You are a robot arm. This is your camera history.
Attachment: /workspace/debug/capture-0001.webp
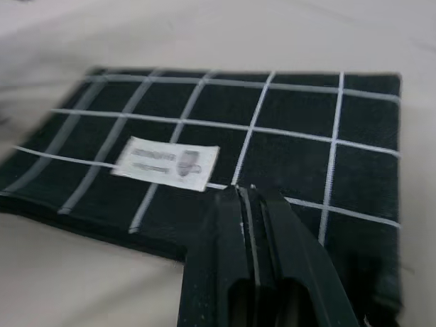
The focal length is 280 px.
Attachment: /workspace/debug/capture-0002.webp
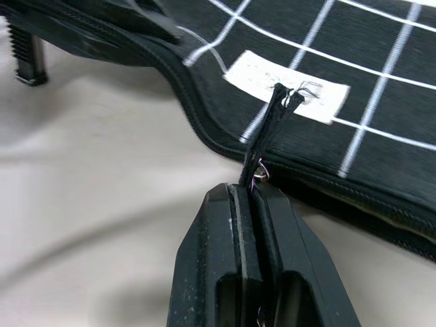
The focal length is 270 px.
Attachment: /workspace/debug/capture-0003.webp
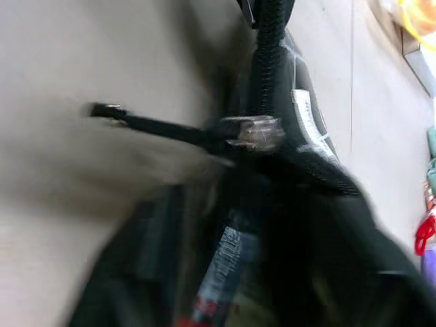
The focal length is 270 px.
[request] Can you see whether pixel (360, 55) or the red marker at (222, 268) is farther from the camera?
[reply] Pixel (360, 55)
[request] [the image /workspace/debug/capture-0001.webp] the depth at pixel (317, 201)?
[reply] 11.6 cm
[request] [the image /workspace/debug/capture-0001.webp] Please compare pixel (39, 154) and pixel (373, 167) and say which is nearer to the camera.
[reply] Pixel (373, 167)
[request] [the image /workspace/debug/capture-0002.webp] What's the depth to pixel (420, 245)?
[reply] 9.6 cm
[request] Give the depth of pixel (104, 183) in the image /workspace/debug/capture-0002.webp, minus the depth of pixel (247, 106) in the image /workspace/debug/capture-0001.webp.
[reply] -4.0 cm
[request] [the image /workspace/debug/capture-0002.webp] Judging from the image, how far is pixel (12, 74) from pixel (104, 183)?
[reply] 10.2 cm
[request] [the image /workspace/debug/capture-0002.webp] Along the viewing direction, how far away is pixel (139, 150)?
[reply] 12.4 cm
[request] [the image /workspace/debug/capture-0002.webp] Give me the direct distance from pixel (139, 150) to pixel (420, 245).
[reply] 11.8 cm
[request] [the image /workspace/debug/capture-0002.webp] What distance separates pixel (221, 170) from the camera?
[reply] 11.3 cm
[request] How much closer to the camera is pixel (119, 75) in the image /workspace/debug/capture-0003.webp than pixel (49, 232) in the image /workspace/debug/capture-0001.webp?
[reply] 2.1 cm
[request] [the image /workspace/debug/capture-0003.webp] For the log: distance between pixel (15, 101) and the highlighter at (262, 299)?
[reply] 11.4 cm
